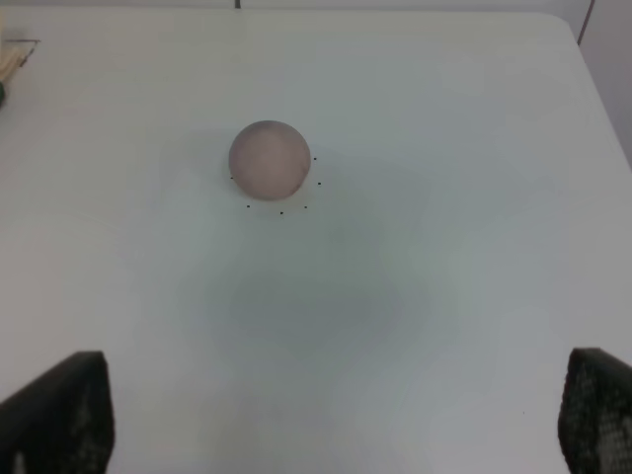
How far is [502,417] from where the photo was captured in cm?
39.4

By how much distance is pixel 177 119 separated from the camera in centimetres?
57.3

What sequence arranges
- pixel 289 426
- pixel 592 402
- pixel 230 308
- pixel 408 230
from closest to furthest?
pixel 592 402 < pixel 289 426 < pixel 230 308 < pixel 408 230

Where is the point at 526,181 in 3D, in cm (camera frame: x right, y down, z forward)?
(18.5, -5.0, 53.8)

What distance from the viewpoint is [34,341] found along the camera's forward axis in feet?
1.366

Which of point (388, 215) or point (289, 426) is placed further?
point (388, 215)

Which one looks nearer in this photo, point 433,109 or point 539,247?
point 539,247

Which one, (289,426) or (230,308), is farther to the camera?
(230,308)

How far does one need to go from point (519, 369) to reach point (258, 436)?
7.21 inches

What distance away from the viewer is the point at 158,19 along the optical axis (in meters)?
0.685

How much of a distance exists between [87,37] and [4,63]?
92 mm

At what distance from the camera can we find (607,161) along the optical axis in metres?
0.560

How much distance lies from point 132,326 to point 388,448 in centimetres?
19.4

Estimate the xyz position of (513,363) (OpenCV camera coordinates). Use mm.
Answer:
(135, 87, 419)

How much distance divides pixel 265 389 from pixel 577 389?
308 millimetres

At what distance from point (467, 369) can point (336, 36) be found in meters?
0.419

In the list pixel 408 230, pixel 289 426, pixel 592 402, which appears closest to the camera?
pixel 592 402

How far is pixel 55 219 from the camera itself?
48.8 centimetres

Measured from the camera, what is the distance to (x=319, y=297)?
1.470 feet

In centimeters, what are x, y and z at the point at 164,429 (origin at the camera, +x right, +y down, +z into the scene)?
(-9.6, 12.0, 38.0)

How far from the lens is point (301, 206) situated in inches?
19.97

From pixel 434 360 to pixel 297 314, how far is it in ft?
0.333

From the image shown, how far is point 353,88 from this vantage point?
61.6 cm
